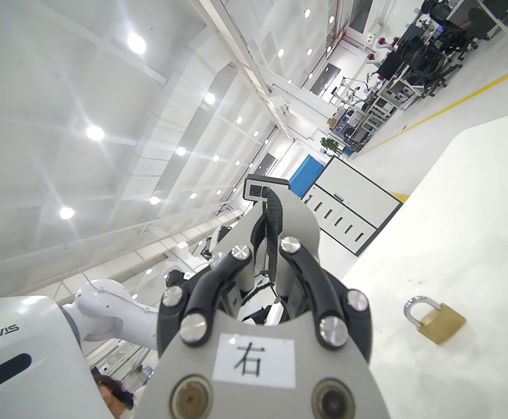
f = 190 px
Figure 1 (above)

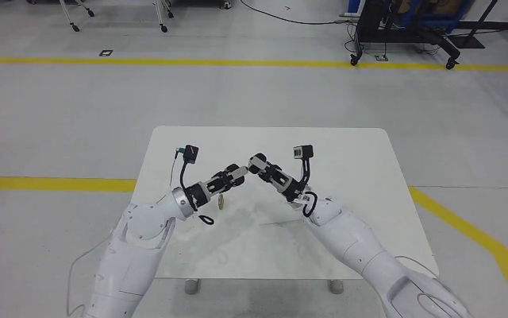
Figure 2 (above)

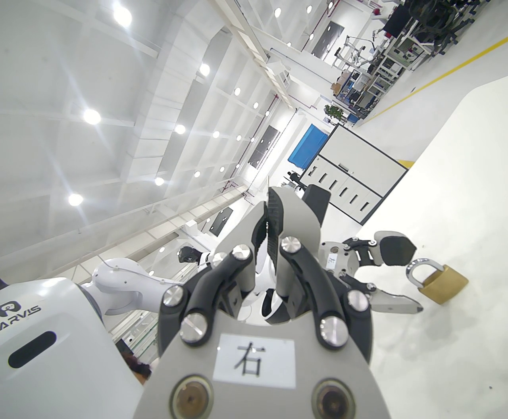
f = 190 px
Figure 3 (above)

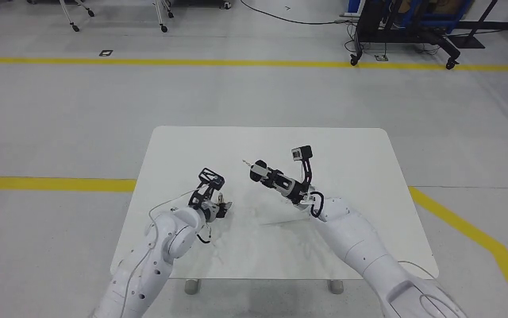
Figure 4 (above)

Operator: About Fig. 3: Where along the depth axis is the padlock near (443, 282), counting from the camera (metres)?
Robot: Approximately 0.21 meters.
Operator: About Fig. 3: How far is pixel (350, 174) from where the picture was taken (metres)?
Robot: Around 2.02 meters.
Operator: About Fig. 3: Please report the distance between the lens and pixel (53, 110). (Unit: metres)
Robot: Depth: 2.29 meters.
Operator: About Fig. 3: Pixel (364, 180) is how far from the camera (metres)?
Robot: The depth is 2.00 meters.
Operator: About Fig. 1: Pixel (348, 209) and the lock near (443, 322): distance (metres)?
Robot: 2.09 meters
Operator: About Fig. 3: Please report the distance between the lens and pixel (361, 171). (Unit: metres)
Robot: Around 1.98 meters.
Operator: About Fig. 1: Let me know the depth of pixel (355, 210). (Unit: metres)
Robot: Roughly 2.09 meters from the viewpoint.
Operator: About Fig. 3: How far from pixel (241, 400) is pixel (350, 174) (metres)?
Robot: Estimated: 2.25 meters.
